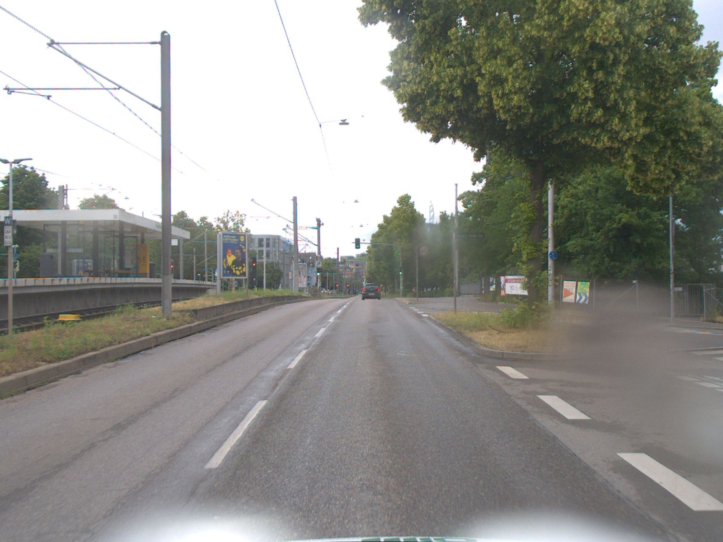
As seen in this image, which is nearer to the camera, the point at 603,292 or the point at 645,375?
the point at 645,375

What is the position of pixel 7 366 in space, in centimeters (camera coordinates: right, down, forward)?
(-484, 125, 1012)

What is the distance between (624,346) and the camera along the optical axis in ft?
52.3

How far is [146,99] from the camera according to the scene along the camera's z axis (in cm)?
1977

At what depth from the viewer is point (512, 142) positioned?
649 inches

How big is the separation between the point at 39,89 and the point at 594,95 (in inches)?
559

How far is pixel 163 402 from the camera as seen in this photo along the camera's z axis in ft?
28.4

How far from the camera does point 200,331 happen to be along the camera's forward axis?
1949cm

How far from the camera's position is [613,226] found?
3399 centimetres

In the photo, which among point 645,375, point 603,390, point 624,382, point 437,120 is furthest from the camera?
point 437,120

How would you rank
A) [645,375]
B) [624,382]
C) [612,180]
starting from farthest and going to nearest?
[612,180] > [645,375] > [624,382]

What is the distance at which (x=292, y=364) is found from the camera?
474 inches

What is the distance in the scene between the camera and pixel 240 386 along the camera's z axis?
9.99m

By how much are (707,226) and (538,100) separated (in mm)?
23019

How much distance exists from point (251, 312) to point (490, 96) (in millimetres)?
15635

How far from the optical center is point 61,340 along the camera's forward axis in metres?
11.7

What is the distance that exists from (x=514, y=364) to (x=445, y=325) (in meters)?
8.58

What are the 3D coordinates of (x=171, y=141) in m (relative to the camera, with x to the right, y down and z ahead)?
(-5.08, -3.31, 19.70)

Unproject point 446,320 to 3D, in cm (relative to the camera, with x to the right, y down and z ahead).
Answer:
(252, 142, 2160)

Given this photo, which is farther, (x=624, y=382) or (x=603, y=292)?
(x=603, y=292)

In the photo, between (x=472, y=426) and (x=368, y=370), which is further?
(x=368, y=370)

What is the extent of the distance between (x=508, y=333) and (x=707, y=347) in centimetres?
518

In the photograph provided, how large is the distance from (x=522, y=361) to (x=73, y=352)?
745 centimetres
